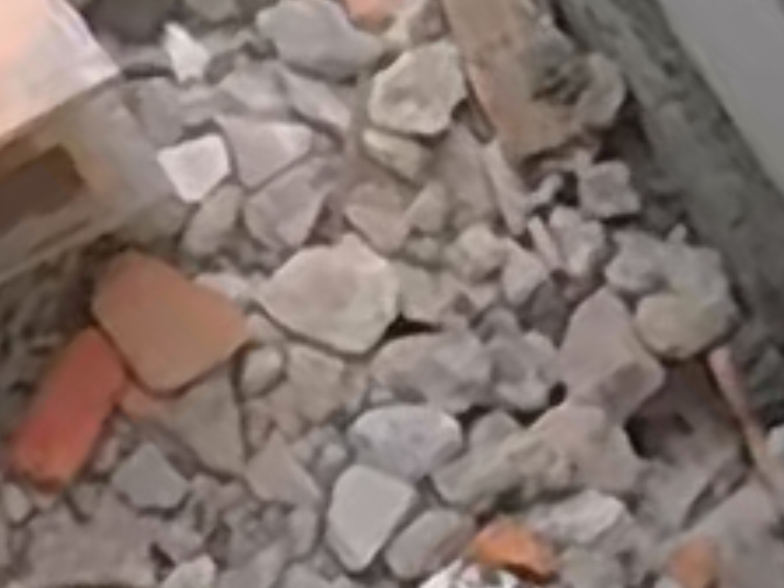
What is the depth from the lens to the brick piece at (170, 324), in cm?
142.0
